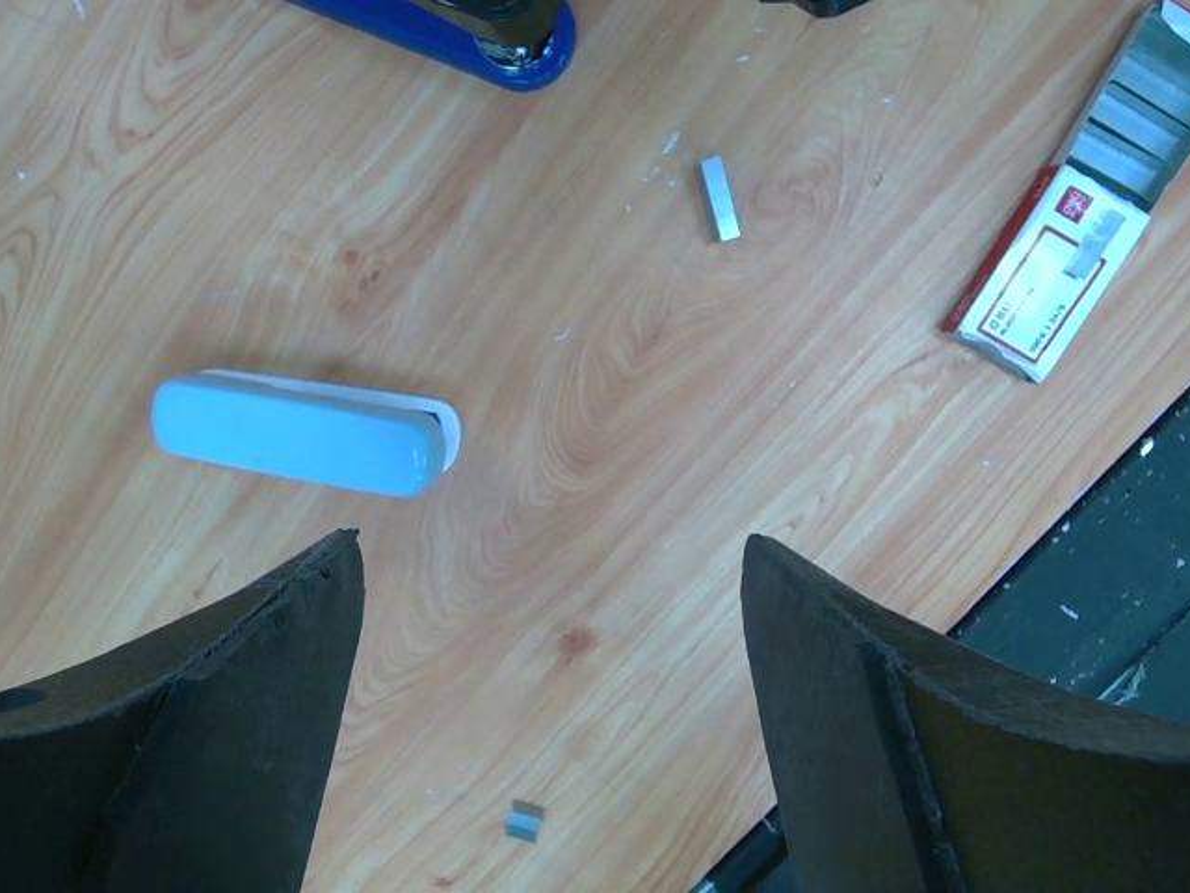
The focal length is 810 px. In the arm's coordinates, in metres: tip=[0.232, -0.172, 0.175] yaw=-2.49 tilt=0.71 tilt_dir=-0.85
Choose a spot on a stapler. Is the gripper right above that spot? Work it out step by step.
Stapler: at (501, 38)
Spot straight below the gripper: (578, 423)
Offset right in the picture ≈ -0.024 m
Offset up in the picture ≈ 0.125 m
Picture right, in the arm's axes = (cos(yaw), sin(yaw)) = (cos(-2.49), sin(-2.49)) = (-0.795, -0.606)
Picture up, in the arm's axes = (-sin(yaw), cos(yaw)) = (0.606, -0.795)
Move = offset right · picture right + offset up · picture up = -0.024 · (-0.795, -0.606) + 0.125 · (0.606, -0.795) = (0.095, -0.085) m
Target = tip + move = (0.232, -0.172) + (0.095, -0.085) = (0.327, -0.257) m
Length of the move = √(0.095² + (-0.085)²) = 0.127 m
Lined up (within 0.02 m)? 0.127 ≥ 0.02, so no
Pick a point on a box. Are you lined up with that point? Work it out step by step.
Box: at (1083, 218)
Spot straight below the gripper: (578, 423)
Offset right in the picture ≈ 0.177 m
Offset up in the picture ≈ 0.077 m
Picture right, in the arm's axes = (cos(yaw), sin(yaw)) = (cos(-2.49), sin(-2.49)) = (-0.795, -0.606)
Picture up, in the arm's axes = (-sin(yaw), cos(yaw)) = (0.606, -0.795)
Move = offset right · picture right + offset up · picture up = 0.177 · (-0.795, -0.606) + 0.077 · (0.606, -0.795) = (-0.094, -0.168) m
Target = tip + move = (0.232, -0.172) + (-0.094, -0.168) = (0.138, -0.340) m
Length of the move = √((-0.094)² + (-0.168)²) = 0.193 m
Lined up (within 0.02 m)? 0.193 ≥ 0.02, so no
